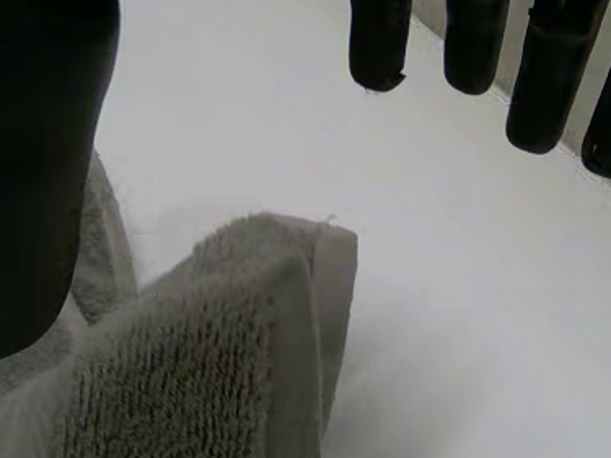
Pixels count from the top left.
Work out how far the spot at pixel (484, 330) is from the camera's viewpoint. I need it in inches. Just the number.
17.9

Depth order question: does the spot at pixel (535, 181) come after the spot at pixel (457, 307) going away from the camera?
yes

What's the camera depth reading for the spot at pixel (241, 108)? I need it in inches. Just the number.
20.8

